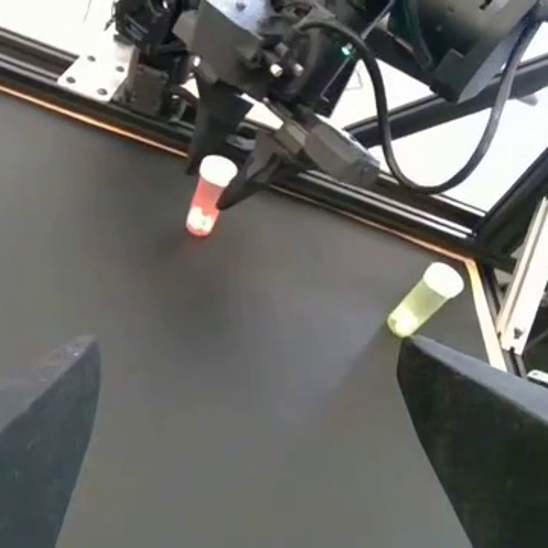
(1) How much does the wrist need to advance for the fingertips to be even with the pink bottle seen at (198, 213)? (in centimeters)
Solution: 27.8 cm
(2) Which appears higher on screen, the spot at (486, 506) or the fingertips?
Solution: the fingertips
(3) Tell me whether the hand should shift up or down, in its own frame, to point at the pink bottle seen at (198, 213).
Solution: down
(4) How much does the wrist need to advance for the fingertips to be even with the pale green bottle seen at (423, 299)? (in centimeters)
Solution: 23.7 cm
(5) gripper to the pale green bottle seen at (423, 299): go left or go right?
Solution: right
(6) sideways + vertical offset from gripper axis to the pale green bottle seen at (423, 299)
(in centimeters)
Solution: right by 15.2 cm and down by 8.1 cm
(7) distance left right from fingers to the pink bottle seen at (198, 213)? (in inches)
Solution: left by 0.5 in
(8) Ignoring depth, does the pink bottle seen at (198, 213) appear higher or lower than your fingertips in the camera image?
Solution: higher
